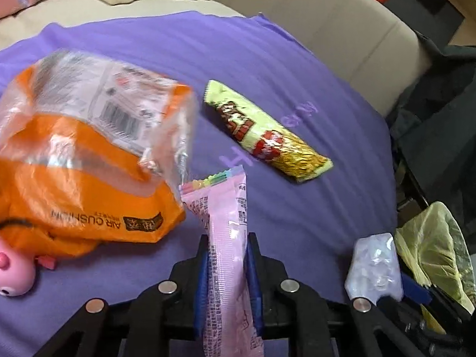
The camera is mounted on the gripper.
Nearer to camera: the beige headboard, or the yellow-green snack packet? Pretty sure it's the yellow-green snack packet.
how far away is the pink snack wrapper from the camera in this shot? 10.0 cm, roughly.
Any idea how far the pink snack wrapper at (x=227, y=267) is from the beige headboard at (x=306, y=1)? Looks like 87.6 cm.
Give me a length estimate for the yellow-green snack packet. I make the yellow-green snack packet about 15.0 cm.
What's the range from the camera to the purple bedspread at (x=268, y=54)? The depth is 45.8 cm.
